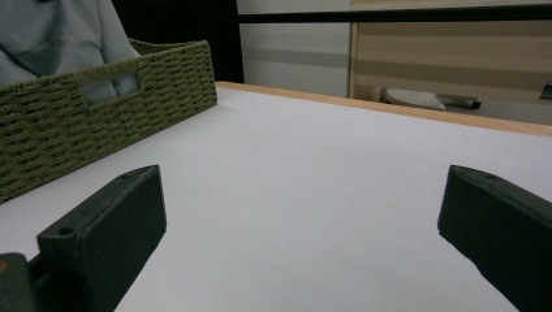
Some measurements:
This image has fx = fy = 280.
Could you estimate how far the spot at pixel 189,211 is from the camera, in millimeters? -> 285 mm
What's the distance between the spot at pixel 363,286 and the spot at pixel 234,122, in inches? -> 13.3 in
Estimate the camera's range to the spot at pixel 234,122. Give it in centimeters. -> 47.4 cm
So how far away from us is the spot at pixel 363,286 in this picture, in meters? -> 0.199 m
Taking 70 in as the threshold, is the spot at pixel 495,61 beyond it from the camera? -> No
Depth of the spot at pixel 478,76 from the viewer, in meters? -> 1.214 m
